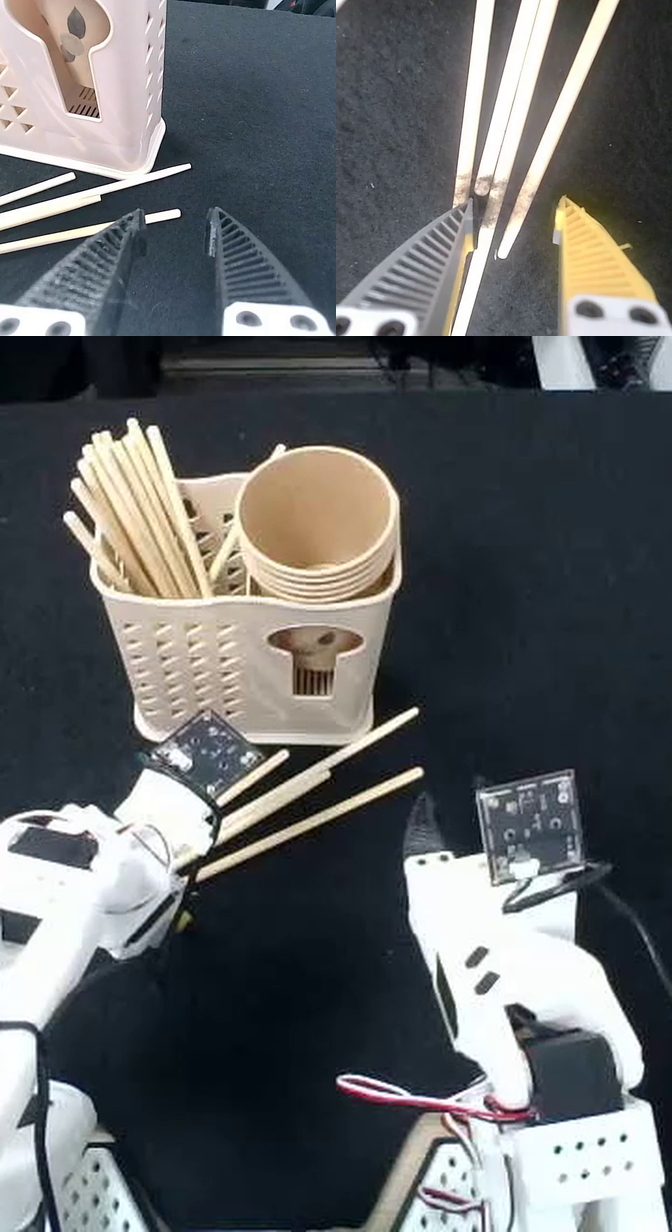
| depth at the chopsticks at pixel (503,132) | 12.0 cm |
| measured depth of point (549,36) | 11.2 cm |
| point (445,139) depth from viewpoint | 12.4 cm |
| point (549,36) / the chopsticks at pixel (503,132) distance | 3.8 cm |
